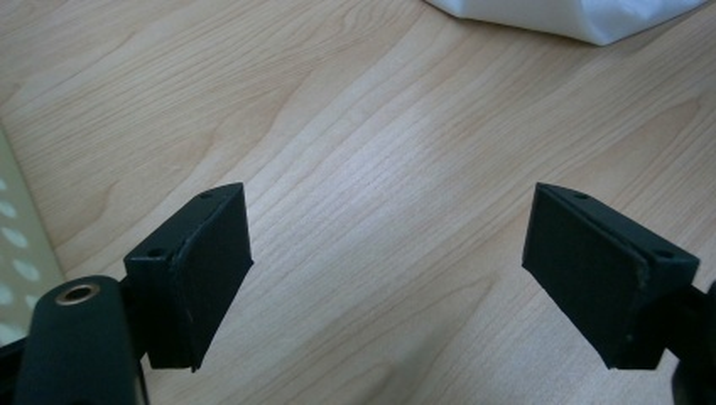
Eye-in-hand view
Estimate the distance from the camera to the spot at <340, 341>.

5.0 inches.

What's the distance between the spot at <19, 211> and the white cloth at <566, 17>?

10.3 inches.

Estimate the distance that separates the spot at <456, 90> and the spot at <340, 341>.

5.1 inches.

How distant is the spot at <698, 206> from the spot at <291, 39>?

8.2 inches.

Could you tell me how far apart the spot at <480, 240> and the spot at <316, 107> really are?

3.9 inches.

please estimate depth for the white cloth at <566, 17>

7.4 inches.

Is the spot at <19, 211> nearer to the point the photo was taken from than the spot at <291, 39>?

Yes.

